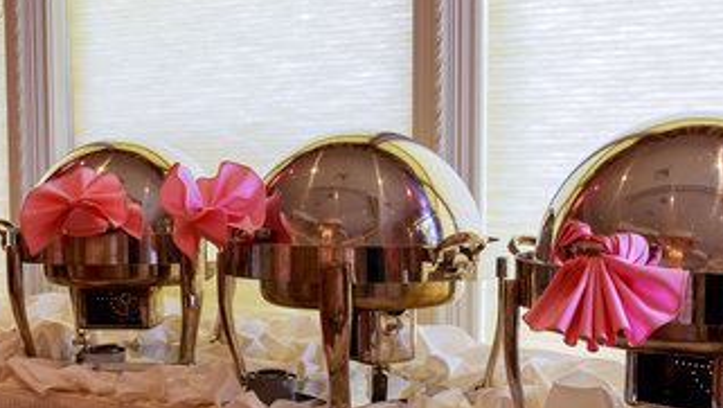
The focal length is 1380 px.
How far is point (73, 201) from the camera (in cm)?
225.0
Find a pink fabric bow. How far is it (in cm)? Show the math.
Location: (607, 289)
Opposite edges: (525, 314), (685, 285)
Span in pixels = sqrt((685 - 525)^2 + (314 - 285)^2) = 163 px
Actual span ≈ 17.6 cm
Depth = focal length * actual span / span in pixels = 1380 * 17.6 / 163 = 149.0 cm
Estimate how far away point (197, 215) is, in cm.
210.3
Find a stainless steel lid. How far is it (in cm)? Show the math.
Location: (363, 226)
Opposite edges: (224, 255), (478, 217)
Span in pixels = sqrt((478 - 224)^2 + (255 - 217)^2) = 257 px
Actual span ≈ 37.9 cm
Depth = focal length * actual span / span in pixels = 1380 * 37.9 / 257 = 203.5 cm
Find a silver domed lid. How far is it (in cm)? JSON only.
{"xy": [717, 199], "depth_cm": 156.2}
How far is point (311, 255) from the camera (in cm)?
198.7
